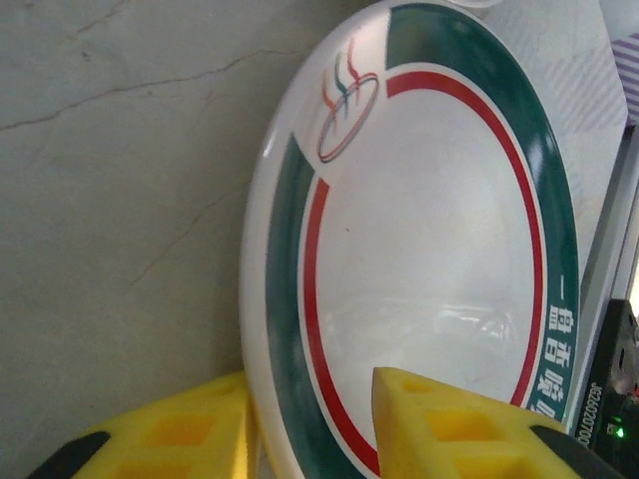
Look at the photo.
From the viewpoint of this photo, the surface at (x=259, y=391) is 3.1 in away.
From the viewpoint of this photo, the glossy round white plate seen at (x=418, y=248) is 4.9 in away.
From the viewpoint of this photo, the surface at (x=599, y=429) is 9.2 in away.
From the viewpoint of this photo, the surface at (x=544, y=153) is 7.0 in away.
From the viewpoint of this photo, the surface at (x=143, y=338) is 3.1 in away.
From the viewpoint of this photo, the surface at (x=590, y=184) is 10.2 in away.
